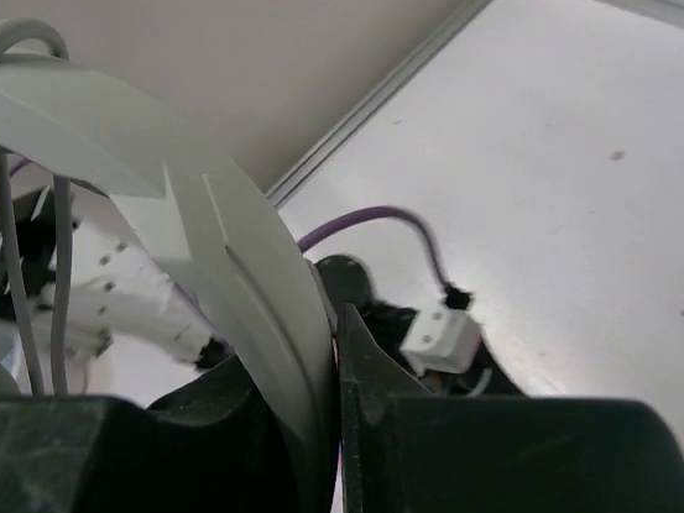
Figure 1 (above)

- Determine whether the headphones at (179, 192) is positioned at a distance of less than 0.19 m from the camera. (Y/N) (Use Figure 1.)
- Y.
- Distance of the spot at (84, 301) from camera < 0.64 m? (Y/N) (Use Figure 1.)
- Y.
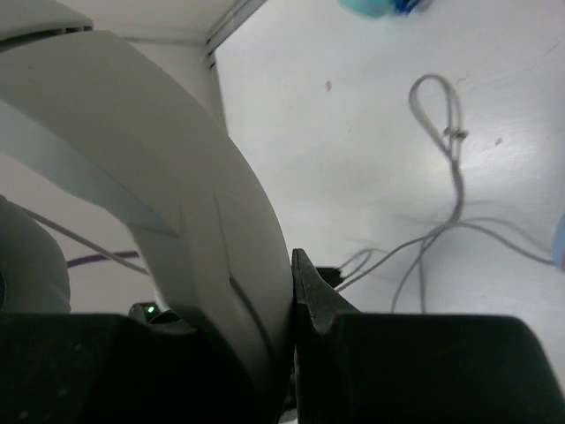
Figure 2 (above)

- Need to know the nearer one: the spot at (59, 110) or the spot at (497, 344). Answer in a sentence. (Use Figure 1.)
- For the spot at (59, 110) versus the spot at (497, 344), closer to the camera is the spot at (59, 110).
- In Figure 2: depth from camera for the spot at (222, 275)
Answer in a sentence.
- Seen from the camera, the spot at (222, 275) lies at a depth of 0.076 m.
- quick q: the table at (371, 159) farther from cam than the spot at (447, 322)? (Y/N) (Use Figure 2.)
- Y.
